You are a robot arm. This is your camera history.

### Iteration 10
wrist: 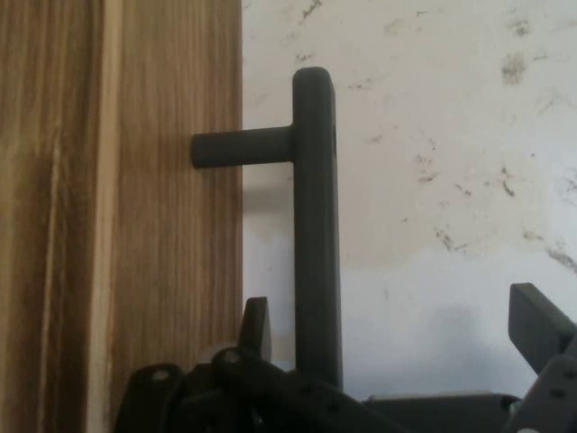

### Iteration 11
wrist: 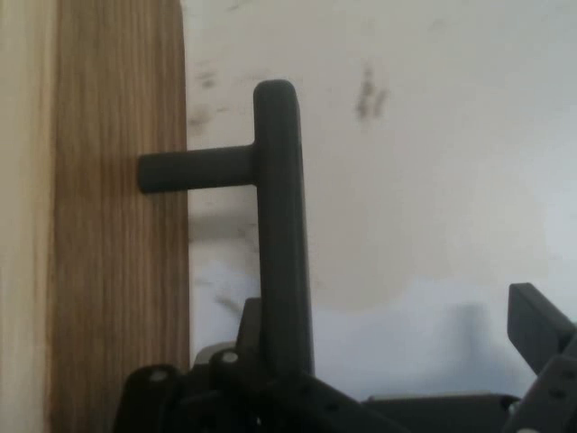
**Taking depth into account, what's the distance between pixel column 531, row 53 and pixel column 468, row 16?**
0.033m

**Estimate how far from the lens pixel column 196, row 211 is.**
0.253m

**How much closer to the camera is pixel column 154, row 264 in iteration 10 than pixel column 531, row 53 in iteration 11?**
0.068m

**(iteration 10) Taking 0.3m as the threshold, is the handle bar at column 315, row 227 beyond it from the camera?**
no

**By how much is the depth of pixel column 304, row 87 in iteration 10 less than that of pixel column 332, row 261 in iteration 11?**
0.039m

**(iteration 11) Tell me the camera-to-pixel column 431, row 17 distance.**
0.255m

